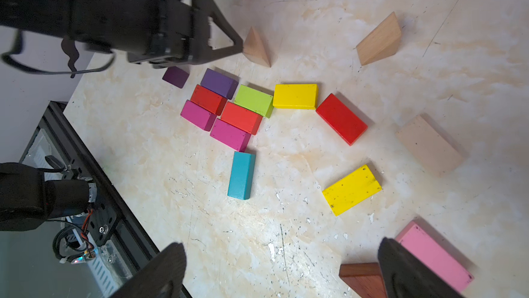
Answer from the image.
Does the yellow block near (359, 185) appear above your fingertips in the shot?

Yes.

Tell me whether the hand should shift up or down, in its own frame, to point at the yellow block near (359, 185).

It's down.

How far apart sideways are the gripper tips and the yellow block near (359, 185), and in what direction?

It comes to 89 mm right.

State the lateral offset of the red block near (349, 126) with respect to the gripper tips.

It's 82 mm right.

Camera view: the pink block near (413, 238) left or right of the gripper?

It's right for the pink block near (413, 238).

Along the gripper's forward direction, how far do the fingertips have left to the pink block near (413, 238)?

About 82 mm along the axis.

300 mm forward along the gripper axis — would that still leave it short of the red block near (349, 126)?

No

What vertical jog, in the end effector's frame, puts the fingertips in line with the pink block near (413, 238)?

It's 93 mm down.

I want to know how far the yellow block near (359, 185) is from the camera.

It's 234 mm away.

